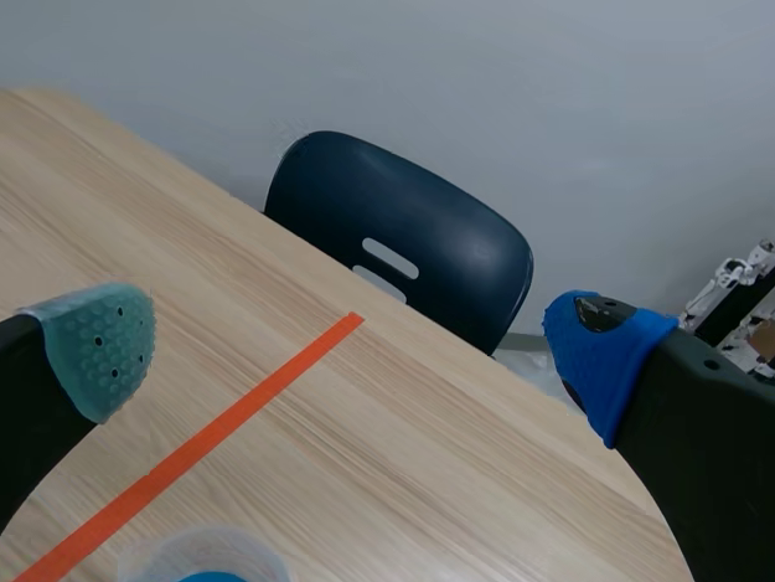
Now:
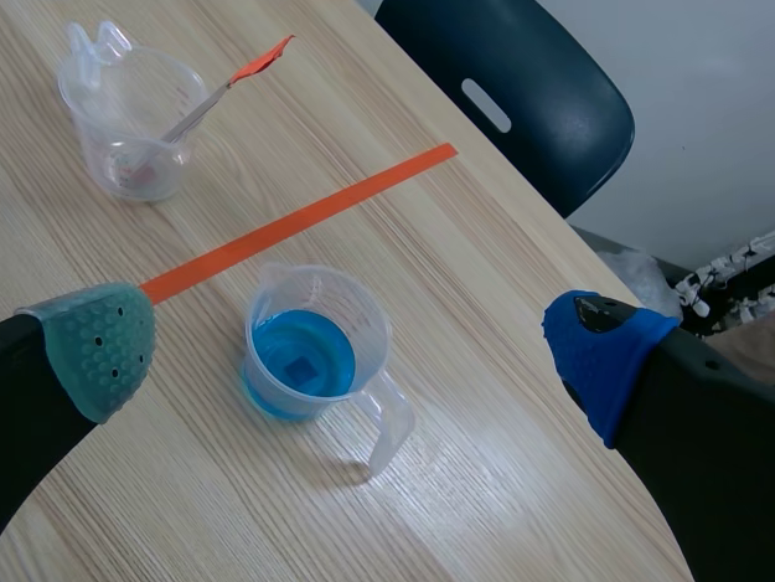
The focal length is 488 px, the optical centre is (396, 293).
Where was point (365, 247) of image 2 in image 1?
[276, 457]
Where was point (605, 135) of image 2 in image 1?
[507, 261]
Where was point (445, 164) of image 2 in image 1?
[353, 335]
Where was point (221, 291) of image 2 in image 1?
[98, 570]
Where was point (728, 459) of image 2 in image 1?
on the gripper
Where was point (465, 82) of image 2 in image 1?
[365, 241]
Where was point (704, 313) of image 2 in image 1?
hidden
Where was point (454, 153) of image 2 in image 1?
[360, 321]
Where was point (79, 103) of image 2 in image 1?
out of view
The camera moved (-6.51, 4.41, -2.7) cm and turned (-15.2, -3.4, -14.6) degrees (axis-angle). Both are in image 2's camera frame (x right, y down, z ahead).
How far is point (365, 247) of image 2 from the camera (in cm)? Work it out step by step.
Same point in image 1: (276, 457)
Lens distortion: small
With the camera's turn undone = (276, 457) rotated by (15.2, 3.4, 14.6) degrees = (291, 292)
Disparity in x = 291 - 365 = -74 px
Pixels from centre = 291 - 396 = -105 px
Depth = (focal length × move right - pixels from centre × move ahead) / disparity = (488 × (-6.51) - (-105) × (-2.7)) / (-74) = (-3176.88 - 283.5) / (-74) = -3460.38 / (-74) = 46.8 cm
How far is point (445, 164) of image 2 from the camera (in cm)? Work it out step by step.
Same point in image 1: (353, 335)
Lens distortion: small
With the camera's turn undone = (353, 335) rotated by (15.2, 3.4, 14.6) degrees = (389, 197)
Disparity in x = 389 - 445 = -56 px
Pixels from centre = 389 - 396 = -7 px
Depth = (focal length × move right - pixels from centre × move ahead) / disparity = (488 × (-6.51) - (-7) × (-2.7)) / (-56) = (-3176.88 - 18.9) / (-56) = -3195.78 / (-56) = 57.1 cm
